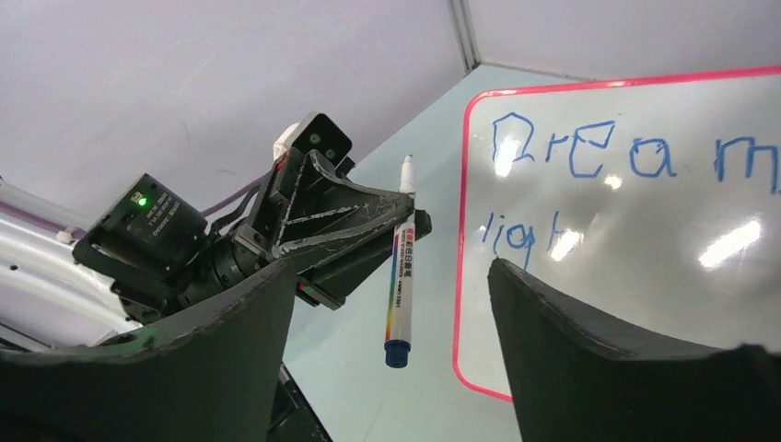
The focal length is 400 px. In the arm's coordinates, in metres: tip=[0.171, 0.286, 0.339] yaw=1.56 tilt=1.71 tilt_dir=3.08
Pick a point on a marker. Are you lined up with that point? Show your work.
Marker: at (400, 299)
Going straight down, the gripper lands at: (410, 297)
Gap right in the picture ≈ -0.004 m
Gap up in the picture ≈ 0.000 m
Picture right, in the arm's axes = (cos(yaw), sin(yaw)) = (cos(1.56), sin(1.56)) = (0.011, 1.000)
Picture up, in the arm's axes = (-sin(yaw), cos(yaw)) = (-1.000, 0.011)
Move = gap right × picture right + gap up × picture up = -0.004 × (0.011, 1.000) + 0.000 × (-1.000, 0.011) = (0.000, -0.004) m
Target = tip + move = (0.171, 0.286) + (0.000, -0.004) = (0.171, 0.282) m
Length of the move = √(0.000² + (-0.004)²) = 0.004 m
Lined up (within 0.02 m)? 0.004 < 0.02, so yes
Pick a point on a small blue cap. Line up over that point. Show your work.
Small blue cap: at (397, 347)
Going straight down, the gripper lands at: (410, 297)
Gap right in the picture ≈ -0.007 m
Gap up in the picture ≈ -0.020 m
Picture right, in the arm's axes = (cos(yaw), sin(yaw)) = (cos(1.56), sin(1.56)) = (0.011, 1.000)
Picture up, in the arm's axes = (-sin(yaw), cos(yaw)) = (-1.000, 0.011)
Move = gap right × picture right + gap up × picture up = -0.007 × (0.011, 1.000) + (-0.020) × (-1.000, 0.011) = (0.020, -0.007) m
Target = tip + move = (0.171, 0.286) + (0.020, -0.007) = (0.191, 0.279) m
Length of the move = √(0.020² + (-0.007)²) = 0.021 m
Lined up already (within 0.02 m)? 0.021 ≥ 0.02, so no
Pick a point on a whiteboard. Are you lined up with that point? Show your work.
Whiteboard: at (619, 170)
Going straight down, the gripper lands at: (410, 297)
Gap right in the picture ≈ 0.143 m
Gap up in the picture ≈ 0.167 m
Picture right, in the arm's axes = (cos(yaw), sin(yaw)) = (cos(1.56), sin(1.56)) = (0.011, 1.000)
Picture up, in the arm's axes = (-sin(yaw), cos(yaw)) = (-1.000, 0.011)
Move = gap right × picture right + gap up × picture up = 0.143 × (0.011, 1.000) + 0.167 × (-1.000, 0.011) = (-0.165, 0.145) m
Target = tip + move = (0.171, 0.286) + (-0.165, 0.145) = (0.006, 0.431) m
Length of the move = √((-0.165)² + 0.145²) = 0.220 m
Lined up (within 0.02 m)? 0.220 ≥ 0.02, so no
